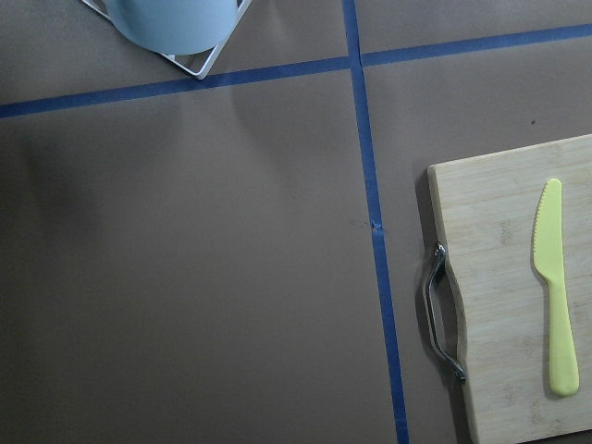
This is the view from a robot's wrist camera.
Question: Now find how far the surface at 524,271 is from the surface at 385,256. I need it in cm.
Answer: Best guess: 10.4 centimeters.

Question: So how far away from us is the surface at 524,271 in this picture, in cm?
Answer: The camera is 32.6 centimeters from the surface at 524,271.

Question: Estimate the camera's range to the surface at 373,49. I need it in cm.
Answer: About 33.0 centimeters from the camera.

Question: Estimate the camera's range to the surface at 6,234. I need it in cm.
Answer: I'd say 32.4 centimeters.

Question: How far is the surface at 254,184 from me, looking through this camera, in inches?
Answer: It's about 13.0 inches away.

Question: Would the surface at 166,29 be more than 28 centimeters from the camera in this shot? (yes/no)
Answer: no

